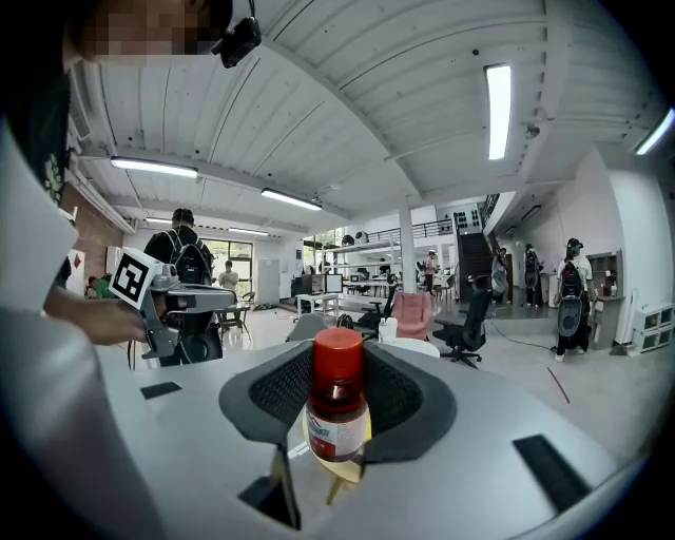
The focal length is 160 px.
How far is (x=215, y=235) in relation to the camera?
501.0 centimetres

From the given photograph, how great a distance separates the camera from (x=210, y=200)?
9.883 ft

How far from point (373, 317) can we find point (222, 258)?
5.768 meters

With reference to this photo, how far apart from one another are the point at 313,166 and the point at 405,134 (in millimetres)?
1424

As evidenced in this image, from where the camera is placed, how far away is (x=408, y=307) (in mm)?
2674

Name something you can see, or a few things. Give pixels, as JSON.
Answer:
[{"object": "small bottle", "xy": [338, 410]}]

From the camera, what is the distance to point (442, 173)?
2.277 meters

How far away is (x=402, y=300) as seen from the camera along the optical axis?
2794 millimetres

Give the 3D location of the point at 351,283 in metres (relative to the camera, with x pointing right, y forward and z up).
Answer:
(0.313, 3.667, -0.409)

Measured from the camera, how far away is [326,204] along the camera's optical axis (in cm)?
371.6

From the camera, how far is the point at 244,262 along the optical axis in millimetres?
5886

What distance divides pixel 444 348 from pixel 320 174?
3541 mm

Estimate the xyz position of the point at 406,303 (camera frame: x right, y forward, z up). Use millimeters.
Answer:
(1241, 2735, -686)

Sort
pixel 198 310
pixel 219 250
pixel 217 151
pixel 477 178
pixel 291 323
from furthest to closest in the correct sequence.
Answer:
pixel 219 250, pixel 291 323, pixel 477 178, pixel 217 151, pixel 198 310

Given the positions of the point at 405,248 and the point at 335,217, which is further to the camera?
the point at 335,217

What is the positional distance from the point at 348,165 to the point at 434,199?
1930 mm

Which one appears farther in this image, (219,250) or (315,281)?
(219,250)

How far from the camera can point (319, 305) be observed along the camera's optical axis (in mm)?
4460
